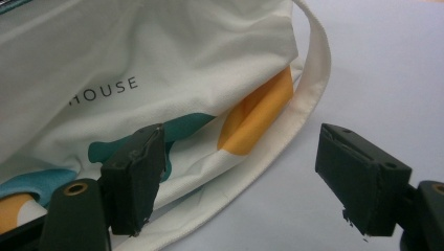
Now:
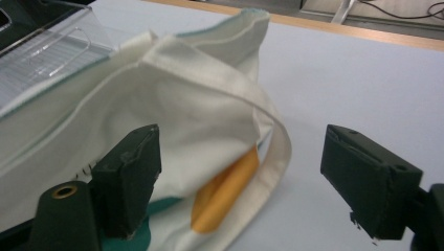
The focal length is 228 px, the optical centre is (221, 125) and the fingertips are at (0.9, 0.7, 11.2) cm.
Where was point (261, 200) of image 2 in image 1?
[295, 127]
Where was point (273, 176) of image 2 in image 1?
[309, 101]
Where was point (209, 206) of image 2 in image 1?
[241, 128]
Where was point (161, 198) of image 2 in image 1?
[189, 113]
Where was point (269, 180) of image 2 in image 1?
[304, 106]
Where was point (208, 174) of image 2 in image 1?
[242, 89]
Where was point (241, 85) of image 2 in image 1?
out of view
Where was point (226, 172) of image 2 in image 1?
[261, 92]
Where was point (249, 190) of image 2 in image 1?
[282, 119]
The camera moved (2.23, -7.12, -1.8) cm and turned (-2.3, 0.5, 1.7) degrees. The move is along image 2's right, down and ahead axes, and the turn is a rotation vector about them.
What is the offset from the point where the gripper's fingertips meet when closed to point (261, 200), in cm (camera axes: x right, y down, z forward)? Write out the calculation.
Same point in image 1: (295, 127)
Lens distortion: small
Without the rotation = (295, 127) rotated by (2.3, -0.5, -1.7) degrees = (293, 116)
Disparity in y = 116 - 200 = -84 px
Pixels from centre = 116 - 125 = -9 px
Depth = (focal length · move down - pixels from centre · move ahead) / disparity = (228 · (-7.12) - (-9) · (-1.8)) / (-84) = (-1623.36 - 16.2) / (-84) = -1639.56 / (-84) = 19.5 cm
Right of the camera = (x - centre x) · depth / focal length = (261 - 221) · 19.5 / 228 = 3.4 cm
Down from the camera = (y - centre y) · depth / focal length = (200 - 125) · 19.5 / 228 = 6.4 cm
From the fingertips = (right, down, depth) - fingertips = (3.4, 6.4, 19.5) - (0.9, 0.7, 11.2) = (2.5, 5.7, 8.3) cm
Between the fingers? no
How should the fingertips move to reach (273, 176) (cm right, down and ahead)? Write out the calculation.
Same point in image 1: (309, 101)
Lens distortion: small
Without the rotation = (309, 101) rotated by (2.3, -0.5, -1.7) degrees = (306, 89)
Disparity in y = 89 - 176 = -87 px
Pixels from centre = 89 - 125 = -36 px
Depth = (focal length · move down - pixels from centre · move ahead) / disparity = (228 · (-7.12) - (-36) · (-1.8)) / (-87) = (-1623.36 - 64.8) / (-87) = -1688.16 / (-87) = 19.4 cm
Right of the camera = (x - centre x) · depth / focal length = (273 - 221) · 19.4 / 228 = 4.4 cm
Down from the camera = (y - centre y) · depth / focal length = (176 - 125) · 19.4 / 228 = 4.3 cm
From the fingertips = (right, down, depth) - fingertips = (4.4, 4.3, 19.4) - (0.9, 0.7, 11.2) = (3.5, 3.6, 8.2) cm
Between the fingers? no
